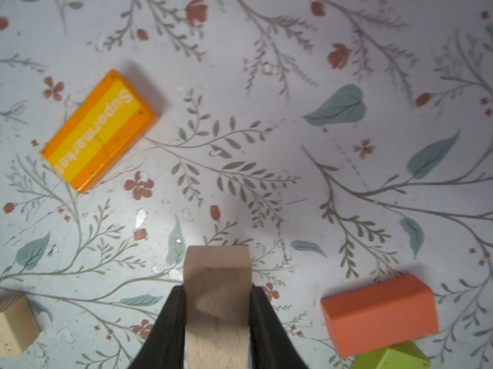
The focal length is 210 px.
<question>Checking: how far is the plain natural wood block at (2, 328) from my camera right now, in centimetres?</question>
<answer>13.0 centimetres from the camera.</answer>
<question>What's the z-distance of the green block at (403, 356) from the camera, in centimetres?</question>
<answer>That's 12.9 centimetres.</answer>
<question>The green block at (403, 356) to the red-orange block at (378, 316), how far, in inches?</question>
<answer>That's roughly 1.3 inches.</answer>
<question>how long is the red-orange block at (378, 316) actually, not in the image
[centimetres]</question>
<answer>It's about 6.2 centimetres long.</answer>
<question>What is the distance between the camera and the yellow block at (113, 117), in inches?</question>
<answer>Around 4.1 inches.</answer>
